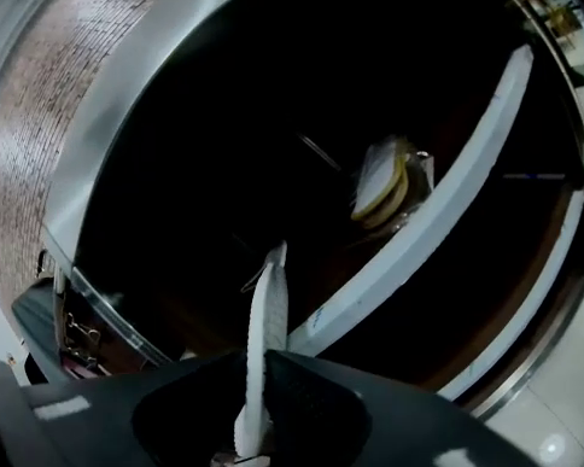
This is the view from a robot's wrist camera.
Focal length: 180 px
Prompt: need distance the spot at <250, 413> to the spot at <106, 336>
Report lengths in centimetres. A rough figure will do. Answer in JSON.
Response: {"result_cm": 24}

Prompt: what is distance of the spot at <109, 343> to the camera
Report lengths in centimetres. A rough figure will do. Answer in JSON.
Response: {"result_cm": 14}

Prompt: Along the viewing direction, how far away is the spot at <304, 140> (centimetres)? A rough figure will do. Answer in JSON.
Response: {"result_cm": 45}

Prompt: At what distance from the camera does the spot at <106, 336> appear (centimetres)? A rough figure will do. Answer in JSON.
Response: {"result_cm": 14}

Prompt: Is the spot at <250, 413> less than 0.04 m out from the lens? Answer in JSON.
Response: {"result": false}

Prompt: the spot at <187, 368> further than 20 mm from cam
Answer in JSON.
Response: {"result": true}

